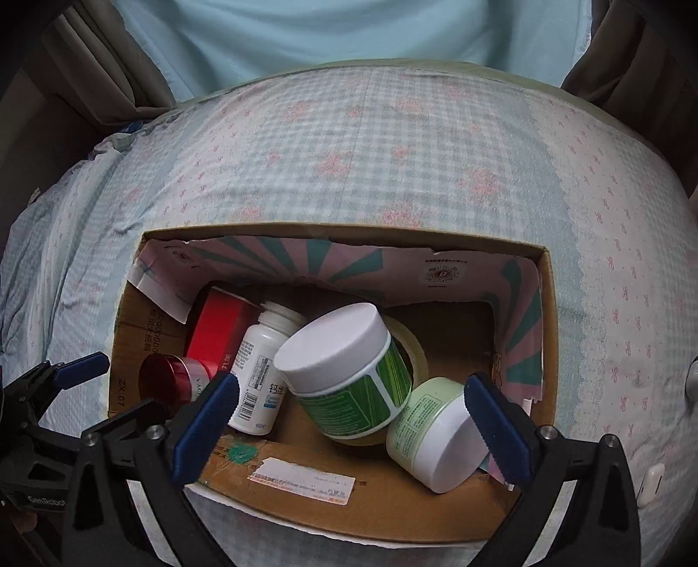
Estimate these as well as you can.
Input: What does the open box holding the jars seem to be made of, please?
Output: Brown cardboard
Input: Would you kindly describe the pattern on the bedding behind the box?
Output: It has a pale blue-and-white checked pattern with pink flowers.
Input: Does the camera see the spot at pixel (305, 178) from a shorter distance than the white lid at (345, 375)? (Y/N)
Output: N
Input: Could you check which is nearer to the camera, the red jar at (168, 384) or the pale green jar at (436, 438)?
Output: The pale green jar, by the look of it.
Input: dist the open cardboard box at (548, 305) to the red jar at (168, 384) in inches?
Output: Roughly 10 in in a straight line.
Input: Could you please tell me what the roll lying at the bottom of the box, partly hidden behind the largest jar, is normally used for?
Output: Sticking or sealing things
